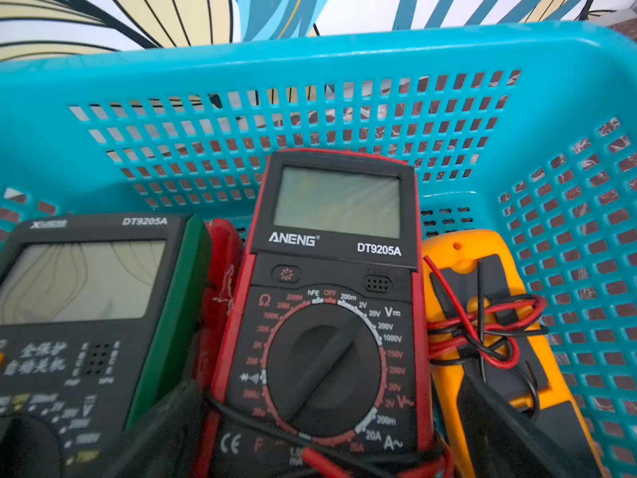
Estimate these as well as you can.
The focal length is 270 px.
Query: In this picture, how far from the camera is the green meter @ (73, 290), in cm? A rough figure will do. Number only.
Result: 12
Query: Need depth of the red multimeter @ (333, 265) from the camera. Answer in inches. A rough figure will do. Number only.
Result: 5
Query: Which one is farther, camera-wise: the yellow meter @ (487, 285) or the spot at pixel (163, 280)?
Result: yellow meter @ (487, 285)
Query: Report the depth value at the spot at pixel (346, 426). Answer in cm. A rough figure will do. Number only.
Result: 9
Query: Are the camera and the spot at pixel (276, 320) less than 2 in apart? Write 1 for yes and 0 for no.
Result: 0
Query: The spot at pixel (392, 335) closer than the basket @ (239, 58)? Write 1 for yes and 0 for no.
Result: 1
